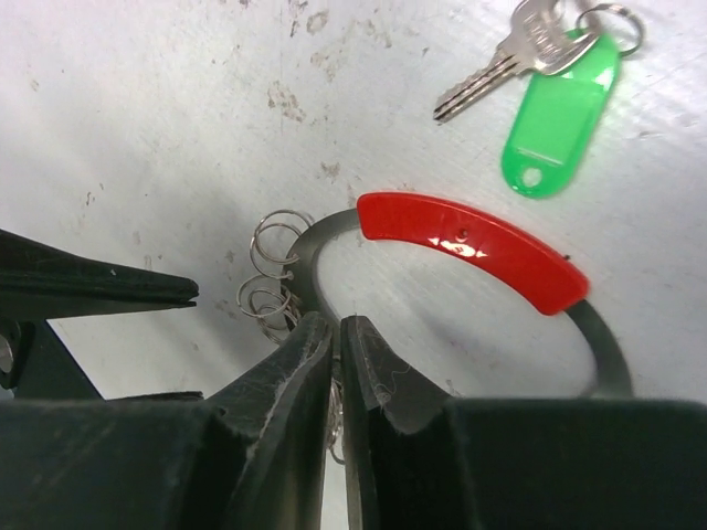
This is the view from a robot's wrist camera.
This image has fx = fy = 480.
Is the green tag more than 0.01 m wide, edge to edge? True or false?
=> true
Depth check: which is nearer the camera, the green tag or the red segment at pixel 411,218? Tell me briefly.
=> Closer: the green tag
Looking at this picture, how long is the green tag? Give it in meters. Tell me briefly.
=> around 0.041 m
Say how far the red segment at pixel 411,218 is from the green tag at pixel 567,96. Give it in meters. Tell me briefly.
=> Estimated: 0.061 m.
